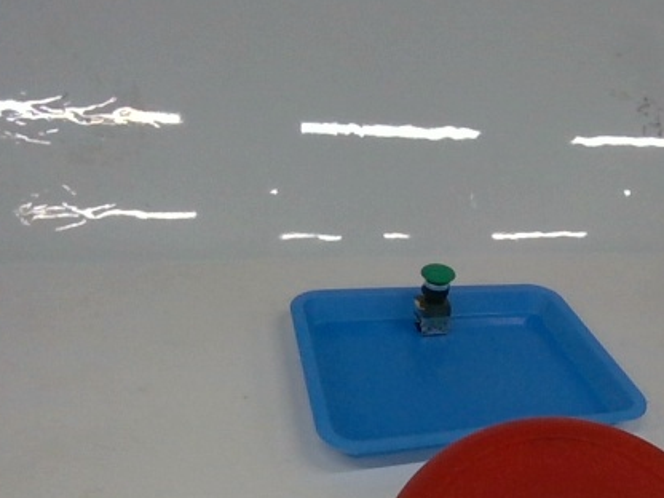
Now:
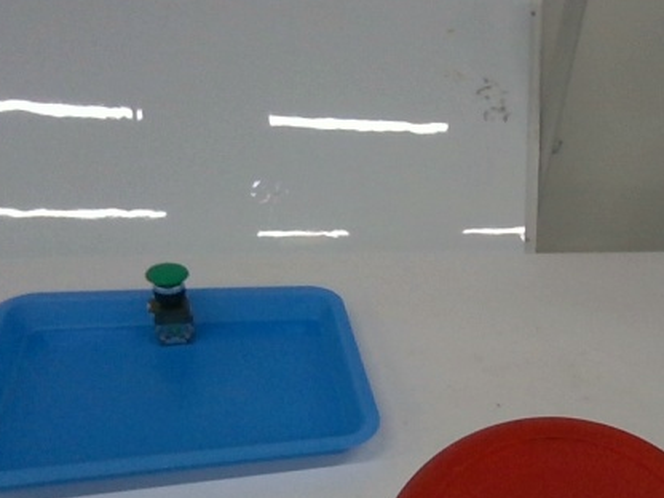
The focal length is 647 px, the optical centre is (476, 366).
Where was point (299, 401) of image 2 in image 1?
[557, 382]
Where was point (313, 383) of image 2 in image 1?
[561, 368]
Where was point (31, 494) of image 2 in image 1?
[388, 457]
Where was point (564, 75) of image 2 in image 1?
out of view
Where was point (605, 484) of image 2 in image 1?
on the gripper
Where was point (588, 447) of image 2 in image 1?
on the gripper
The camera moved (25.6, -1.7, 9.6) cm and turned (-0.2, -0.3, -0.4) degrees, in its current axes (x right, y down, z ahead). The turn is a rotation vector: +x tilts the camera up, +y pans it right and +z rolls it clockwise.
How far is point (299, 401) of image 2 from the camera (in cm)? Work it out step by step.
Same point in image 1: (557, 382)
Lens distortion: small
Corrected for the turn = (557, 382) rotated by (0.2, 0.3, 0.4) degrees = (560, 380)
Disparity in x = 560 − 299 = 261 px
Pixels from centre = 560 − 476 = 84 px
Depth = (focal length × move right − pixels from centre × move ahead) ÷ disparity = (647 × 25.6 − 84 × 9.6) ÷ 261 = (16563.2 − 806.4) ÷ 261 = 15756.8 ÷ 261 = 60.4 cm
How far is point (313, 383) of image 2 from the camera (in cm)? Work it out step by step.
Same point in image 1: (561, 368)
Lens distortion: small
Corrected for the turn = (561, 368) rotated by (0.2, 0.3, 0.4) degrees = (564, 366)
Disparity in x = 564 − 313 = 251 px
Pixels from centre = 564 − 476 = 88 px
Depth = (focal length × move right − pixels from centre × move ahead) ÷ disparity = (647 × 25.6 − 88 × 9.6) ÷ 251 = (16563.2 − 844.8) ÷ 251 = 15718.4 ÷ 251 = 62.6 cm
